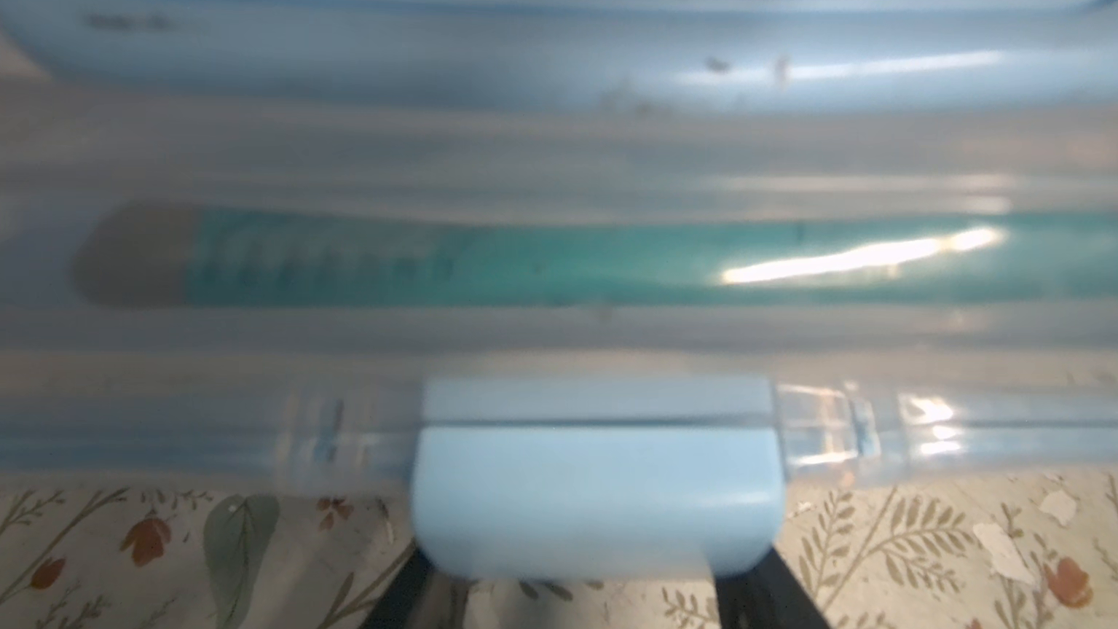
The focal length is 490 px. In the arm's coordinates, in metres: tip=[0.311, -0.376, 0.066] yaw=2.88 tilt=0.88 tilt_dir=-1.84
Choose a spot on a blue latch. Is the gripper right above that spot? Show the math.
Blue latch: at (596, 495)
Going straight down, the gripper lands at: (585, 536)
Error right in the image ≈ 0.001 m
Error up in the image ≈ 0.008 m
Image right, in the arm's axes = (cos(yaw), sin(yaw)) = (cos(2.88), sin(2.88)) = (-0.966, 0.259)
Image up, in the arm's axes = (-sin(yaw), cos(yaw)) = (-0.259, -0.966)
Move = error right × image right + error up × image up = 0.001 × (-0.966, 0.259) + 0.008 × (-0.259, -0.966) = (-0.003, -0.007) m
Goal = tip + move = (0.311, -0.376) + (-0.003, -0.007) = (0.308, -0.383) m
Distance to move = √((-0.003)² + (-0.007)²) = 0.008 m
Lined up (within 0.02 m)? 0.008 < 0.02, so yes
